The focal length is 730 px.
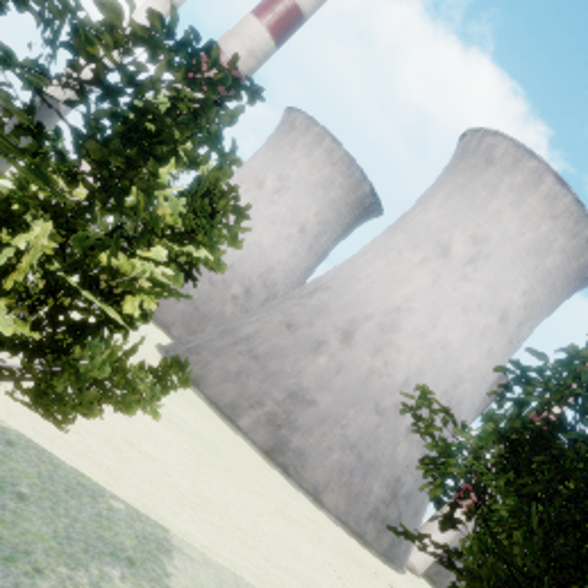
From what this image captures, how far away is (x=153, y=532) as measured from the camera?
21496 mm

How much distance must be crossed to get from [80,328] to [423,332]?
6891 centimetres

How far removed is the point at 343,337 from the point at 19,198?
219ft

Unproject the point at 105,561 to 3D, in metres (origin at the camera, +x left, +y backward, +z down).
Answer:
(4.14, -16.73, 6.10)

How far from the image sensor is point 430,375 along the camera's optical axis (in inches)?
3036

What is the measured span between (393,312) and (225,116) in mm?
71419

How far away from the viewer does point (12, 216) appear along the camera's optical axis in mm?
5242

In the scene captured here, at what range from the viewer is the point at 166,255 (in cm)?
1154

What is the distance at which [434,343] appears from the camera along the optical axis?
77.8m

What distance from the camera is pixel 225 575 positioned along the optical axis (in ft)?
75.6

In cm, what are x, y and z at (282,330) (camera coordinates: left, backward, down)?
(64, -7909, 428)

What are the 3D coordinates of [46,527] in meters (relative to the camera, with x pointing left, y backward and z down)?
(5.09, -16.14, 5.05)

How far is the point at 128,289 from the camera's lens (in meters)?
11.1

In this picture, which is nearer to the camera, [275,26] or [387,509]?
[275,26]

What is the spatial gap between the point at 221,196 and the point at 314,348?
2558 inches

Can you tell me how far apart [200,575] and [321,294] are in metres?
62.3

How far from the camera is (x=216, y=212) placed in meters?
12.3

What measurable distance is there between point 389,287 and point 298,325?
10.6m

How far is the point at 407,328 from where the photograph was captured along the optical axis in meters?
77.8
